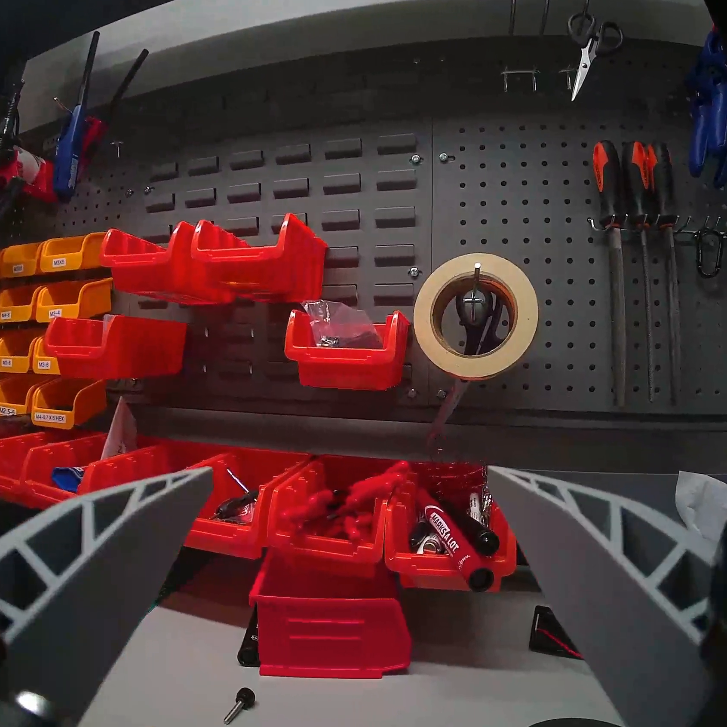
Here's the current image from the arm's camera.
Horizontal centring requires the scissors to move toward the left.
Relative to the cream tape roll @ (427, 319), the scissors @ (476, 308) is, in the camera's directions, 6.3 centimeters to the right, 1.8 centimeters up and 4.6 centimeters forward.
